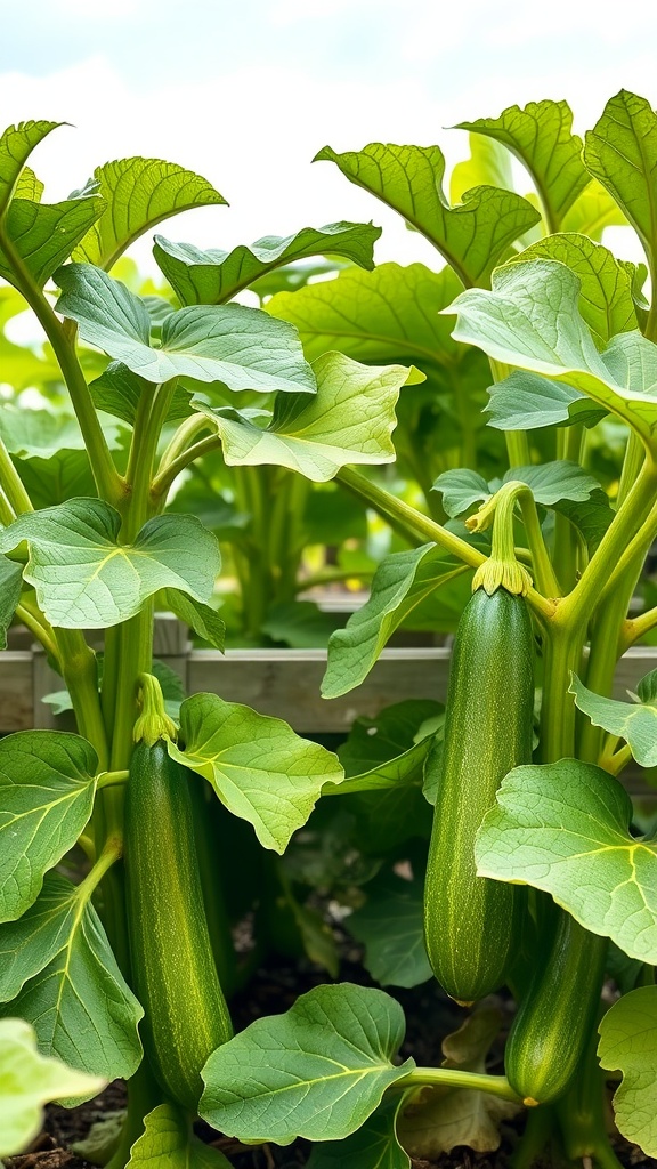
In this picture, how far from the camera is the thick green stem at pixel (428, 530)?
about 858 mm
